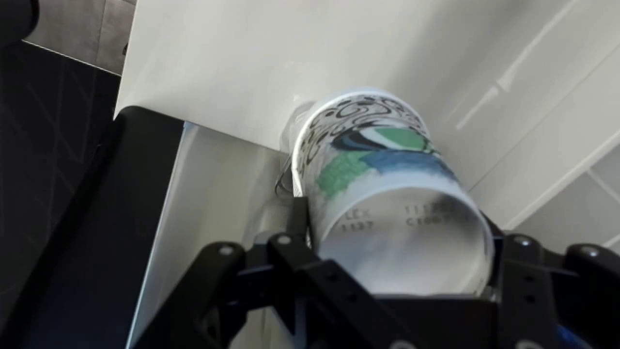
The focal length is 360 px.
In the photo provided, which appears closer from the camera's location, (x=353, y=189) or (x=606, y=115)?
(x=353, y=189)

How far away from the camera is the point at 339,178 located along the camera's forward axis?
5.02 inches

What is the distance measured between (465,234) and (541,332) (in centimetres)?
5.2

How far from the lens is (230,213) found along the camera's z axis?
41.7cm

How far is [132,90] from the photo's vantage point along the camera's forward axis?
454 mm

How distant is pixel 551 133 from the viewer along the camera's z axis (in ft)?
1.825

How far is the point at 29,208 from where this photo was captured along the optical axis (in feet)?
4.371

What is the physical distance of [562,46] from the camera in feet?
1.598

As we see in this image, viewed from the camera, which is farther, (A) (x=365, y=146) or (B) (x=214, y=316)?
(A) (x=365, y=146)

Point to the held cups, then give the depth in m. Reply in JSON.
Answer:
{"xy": [373, 145], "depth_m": 0.136}

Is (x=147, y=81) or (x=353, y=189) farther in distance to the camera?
(x=147, y=81)

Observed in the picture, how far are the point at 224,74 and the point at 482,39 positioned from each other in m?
0.339

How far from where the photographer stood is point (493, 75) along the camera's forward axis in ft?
1.652

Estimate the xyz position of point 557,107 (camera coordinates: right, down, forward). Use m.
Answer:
(0.384, -0.107, 0.557)

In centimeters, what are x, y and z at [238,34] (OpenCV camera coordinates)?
(-8.7, -16.9, 42.3)

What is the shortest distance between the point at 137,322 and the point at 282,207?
225 millimetres

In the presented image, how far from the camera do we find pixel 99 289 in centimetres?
29.1

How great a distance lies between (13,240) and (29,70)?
0.736 m
